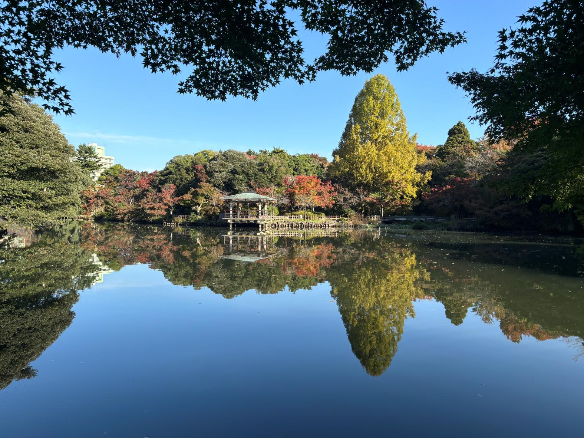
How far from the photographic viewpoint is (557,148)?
6084mm

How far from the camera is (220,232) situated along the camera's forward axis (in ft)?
84.0

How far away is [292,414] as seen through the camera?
3.23 m

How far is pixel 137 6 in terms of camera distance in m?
5.03

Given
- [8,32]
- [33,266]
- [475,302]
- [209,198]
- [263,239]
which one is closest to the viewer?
[8,32]

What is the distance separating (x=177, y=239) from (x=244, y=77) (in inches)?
621

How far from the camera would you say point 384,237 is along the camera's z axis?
2151 centimetres

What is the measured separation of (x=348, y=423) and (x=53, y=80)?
5010 millimetres

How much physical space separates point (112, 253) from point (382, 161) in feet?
72.9

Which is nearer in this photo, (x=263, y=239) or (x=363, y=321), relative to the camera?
(x=363, y=321)

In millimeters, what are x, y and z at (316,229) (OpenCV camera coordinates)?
(1916, 785, 28292)

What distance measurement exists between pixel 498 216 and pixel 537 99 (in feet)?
65.8

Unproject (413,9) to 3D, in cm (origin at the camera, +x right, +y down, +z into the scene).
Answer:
(166, -288, 495)

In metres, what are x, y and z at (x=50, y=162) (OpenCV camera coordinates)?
(-9.50, -2.22, 14.05)

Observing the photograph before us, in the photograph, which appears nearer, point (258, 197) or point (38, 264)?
point (38, 264)

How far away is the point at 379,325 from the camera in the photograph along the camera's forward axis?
223 inches

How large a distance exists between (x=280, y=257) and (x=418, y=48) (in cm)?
906

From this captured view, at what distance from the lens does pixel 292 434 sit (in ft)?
9.68

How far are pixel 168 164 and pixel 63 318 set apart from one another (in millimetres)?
36668

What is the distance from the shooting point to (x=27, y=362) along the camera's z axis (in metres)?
4.22

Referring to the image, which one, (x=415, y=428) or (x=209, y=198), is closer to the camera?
(x=415, y=428)

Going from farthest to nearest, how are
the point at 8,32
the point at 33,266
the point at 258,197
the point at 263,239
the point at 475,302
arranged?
the point at 258,197 → the point at 263,239 → the point at 33,266 → the point at 475,302 → the point at 8,32

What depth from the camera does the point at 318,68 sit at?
5.93 meters
